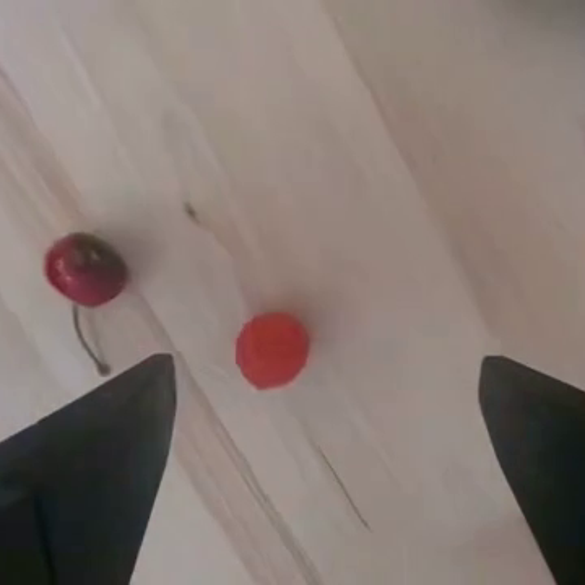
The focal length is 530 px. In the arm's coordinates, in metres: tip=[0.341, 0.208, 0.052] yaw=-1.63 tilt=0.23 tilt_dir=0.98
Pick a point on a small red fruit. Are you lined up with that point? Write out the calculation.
Small red fruit: pixel (272, 348)
Going straight down, the gripper lands at: (363, 306)
Error right in the picture: about -0.025 m
Error up in the picture: about -0.011 m
Picture right, in the arm's axes = (cos(yaw), sin(yaw)) = (cos(-1.63), sin(-1.63)) = (-0.059, -0.998)
Picture up, in the arm's axes = (-sin(yaw), cos(yaw)) = (0.998, -0.059)
Move = error right * picture right + error up * picture up = -0.025 * (-0.059, -0.998) + (-0.011) * (0.998, -0.059) = (-0.010, 0.026) m
Target = tip + move = (0.341, 0.208) + (-0.010, 0.026) = (0.331, 0.234) m
Length of the move = sqrt((-0.010)^2 + 0.026^2) = 0.028 m
Lined up (within 0.02 m)? 0.028 >= 0.02, so no
